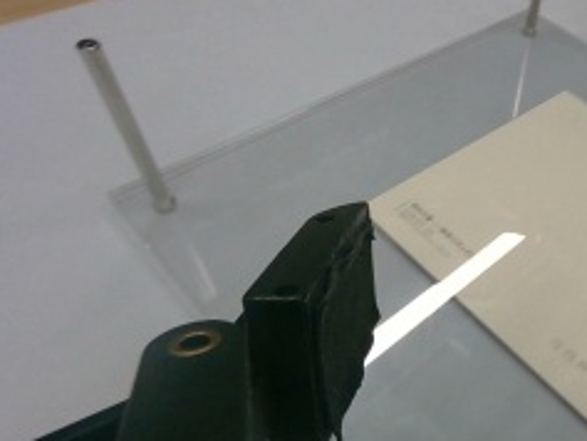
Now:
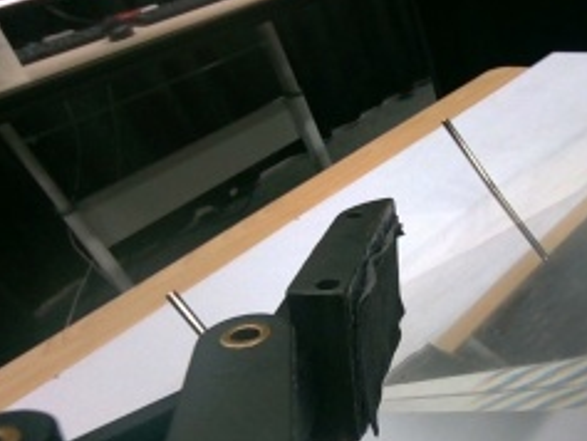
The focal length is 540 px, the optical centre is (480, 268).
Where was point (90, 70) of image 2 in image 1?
out of view
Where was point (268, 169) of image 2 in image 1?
out of view
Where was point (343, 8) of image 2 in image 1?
out of view
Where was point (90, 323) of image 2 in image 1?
out of view
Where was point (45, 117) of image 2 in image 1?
out of view
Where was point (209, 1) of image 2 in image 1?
out of view
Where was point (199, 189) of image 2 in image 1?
out of view
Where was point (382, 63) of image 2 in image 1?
out of view
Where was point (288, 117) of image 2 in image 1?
out of view
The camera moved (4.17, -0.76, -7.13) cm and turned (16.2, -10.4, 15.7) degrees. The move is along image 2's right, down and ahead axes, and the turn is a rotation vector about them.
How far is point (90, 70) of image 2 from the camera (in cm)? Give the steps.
In image 1: out of view, so can't triangulate
Depth by eye ~ 95.6 cm
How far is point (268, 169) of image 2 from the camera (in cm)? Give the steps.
In image 1: out of view, so can't triangulate
Depth by eye ~ 209.1 cm
